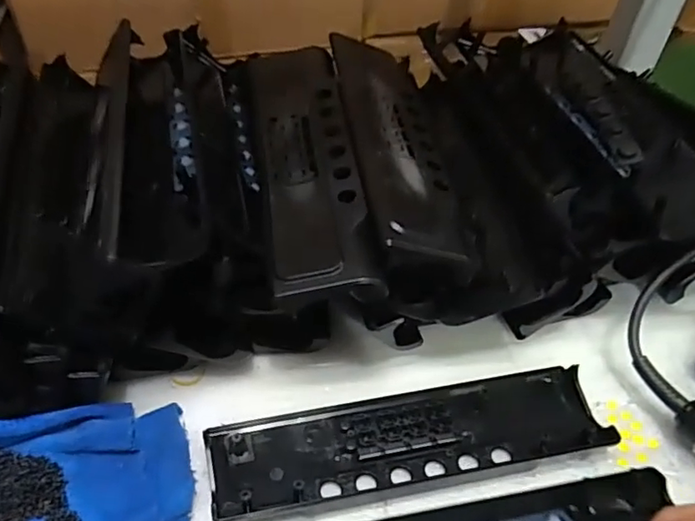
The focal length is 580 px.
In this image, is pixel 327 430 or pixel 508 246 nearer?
pixel 327 430

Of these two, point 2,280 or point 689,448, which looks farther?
point 689,448

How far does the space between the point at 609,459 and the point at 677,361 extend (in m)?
0.108

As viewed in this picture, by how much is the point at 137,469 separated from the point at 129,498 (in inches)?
0.70

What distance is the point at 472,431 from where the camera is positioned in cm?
36.7

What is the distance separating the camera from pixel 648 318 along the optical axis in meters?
0.462

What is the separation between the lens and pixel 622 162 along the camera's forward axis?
16.66 inches

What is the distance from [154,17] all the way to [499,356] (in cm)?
80.8

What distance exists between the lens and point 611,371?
41.4cm

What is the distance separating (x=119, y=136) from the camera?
341mm

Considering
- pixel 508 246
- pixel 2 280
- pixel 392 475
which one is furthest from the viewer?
pixel 508 246

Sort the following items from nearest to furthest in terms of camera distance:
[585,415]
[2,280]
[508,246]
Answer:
[2,280] → [585,415] → [508,246]

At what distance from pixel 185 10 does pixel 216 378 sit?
2.483 ft

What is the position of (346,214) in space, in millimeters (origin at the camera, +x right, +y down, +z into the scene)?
(-2, -26, 361)

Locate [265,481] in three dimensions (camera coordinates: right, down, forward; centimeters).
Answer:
(-5.0, 13.4, 33.0)

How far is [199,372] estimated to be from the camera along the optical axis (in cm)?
39.2

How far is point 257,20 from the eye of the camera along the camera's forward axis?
99.6 centimetres

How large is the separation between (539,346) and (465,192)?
0.126 meters

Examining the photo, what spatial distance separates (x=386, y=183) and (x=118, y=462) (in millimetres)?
236

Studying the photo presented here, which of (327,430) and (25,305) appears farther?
(327,430)

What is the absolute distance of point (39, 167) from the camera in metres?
0.384

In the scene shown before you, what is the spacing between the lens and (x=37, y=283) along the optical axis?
327 mm

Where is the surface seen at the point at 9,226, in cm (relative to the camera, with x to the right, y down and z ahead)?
(-20.1, -1.8, 33.5)
